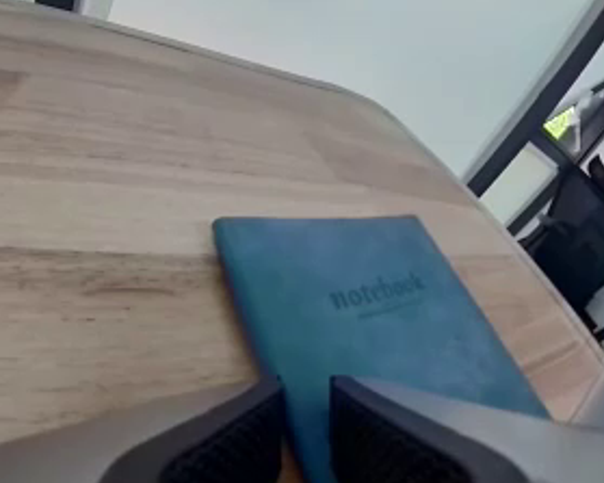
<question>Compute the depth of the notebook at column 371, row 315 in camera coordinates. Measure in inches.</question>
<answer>I'd say 6.0 inches.</answer>
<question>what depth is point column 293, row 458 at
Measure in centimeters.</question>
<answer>Maybe 10.1 centimeters.</answer>
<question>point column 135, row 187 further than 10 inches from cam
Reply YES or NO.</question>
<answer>NO.</answer>
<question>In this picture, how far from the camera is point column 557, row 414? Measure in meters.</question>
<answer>I'd estimate 0.176 meters.</answer>
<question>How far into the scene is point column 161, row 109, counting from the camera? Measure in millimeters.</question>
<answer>212 millimeters, roughly.</answer>
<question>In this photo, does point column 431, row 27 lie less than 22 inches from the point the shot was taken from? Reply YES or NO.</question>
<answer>NO.</answer>
